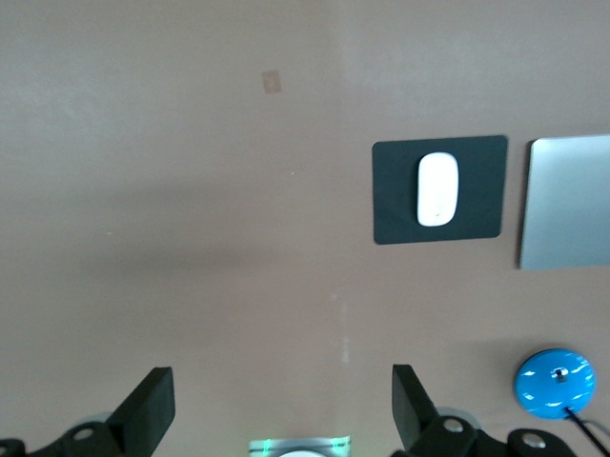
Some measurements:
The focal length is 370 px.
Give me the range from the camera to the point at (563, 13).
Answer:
51 centimetres
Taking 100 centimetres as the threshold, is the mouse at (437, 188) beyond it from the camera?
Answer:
no
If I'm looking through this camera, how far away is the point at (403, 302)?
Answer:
63 centimetres
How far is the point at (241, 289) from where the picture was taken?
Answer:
62 centimetres
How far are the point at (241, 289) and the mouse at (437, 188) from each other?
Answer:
35 centimetres
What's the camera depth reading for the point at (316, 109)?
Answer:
54 centimetres
